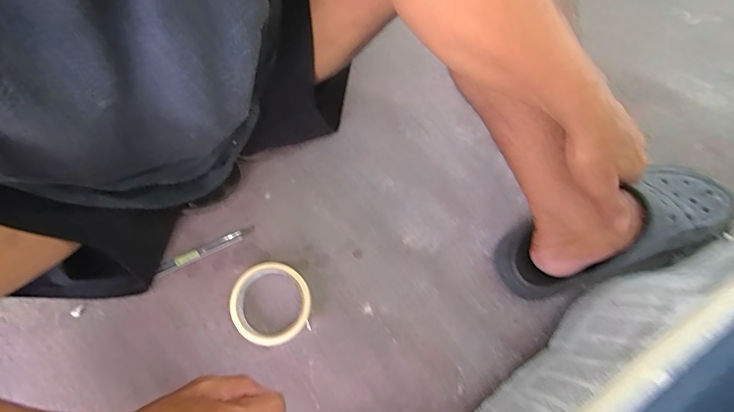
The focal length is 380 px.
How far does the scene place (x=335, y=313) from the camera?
1.568 feet

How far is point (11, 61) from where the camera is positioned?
204 millimetres

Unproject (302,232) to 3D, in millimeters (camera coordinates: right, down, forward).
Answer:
(-84, 34, 503)

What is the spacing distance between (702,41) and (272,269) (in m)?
0.740

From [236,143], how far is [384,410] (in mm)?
353

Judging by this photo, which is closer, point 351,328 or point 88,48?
point 88,48

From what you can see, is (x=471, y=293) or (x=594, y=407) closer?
(x=594, y=407)

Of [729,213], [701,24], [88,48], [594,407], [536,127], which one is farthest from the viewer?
[701,24]

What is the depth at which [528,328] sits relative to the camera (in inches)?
18.84

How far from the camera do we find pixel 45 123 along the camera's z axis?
0.241 metres

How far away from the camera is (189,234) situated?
49.4 cm

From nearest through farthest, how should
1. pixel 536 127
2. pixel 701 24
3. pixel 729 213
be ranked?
pixel 536 127 → pixel 729 213 → pixel 701 24

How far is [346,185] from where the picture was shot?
522 millimetres

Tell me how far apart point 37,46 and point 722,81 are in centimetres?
81.1

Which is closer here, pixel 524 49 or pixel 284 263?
pixel 524 49

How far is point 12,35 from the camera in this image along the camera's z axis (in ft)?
0.651

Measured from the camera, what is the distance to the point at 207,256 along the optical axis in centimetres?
48.9

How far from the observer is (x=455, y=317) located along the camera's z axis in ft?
1.575

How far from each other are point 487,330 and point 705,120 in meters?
0.449

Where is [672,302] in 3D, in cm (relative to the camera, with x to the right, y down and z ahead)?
(25.9, 8.2, 32.6)

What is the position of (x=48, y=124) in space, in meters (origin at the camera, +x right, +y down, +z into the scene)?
(-0.202, -0.051, 0.243)

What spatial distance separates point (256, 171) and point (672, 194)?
520 millimetres

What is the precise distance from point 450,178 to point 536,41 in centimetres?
24.9
